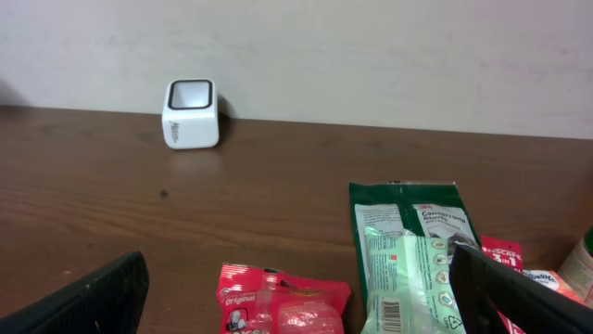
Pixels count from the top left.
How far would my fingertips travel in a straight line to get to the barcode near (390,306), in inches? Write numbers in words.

Seven inches

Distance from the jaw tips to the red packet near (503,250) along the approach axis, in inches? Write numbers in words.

Six inches

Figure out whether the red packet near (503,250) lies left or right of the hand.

Right

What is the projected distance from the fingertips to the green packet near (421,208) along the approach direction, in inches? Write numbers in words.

Nine inches

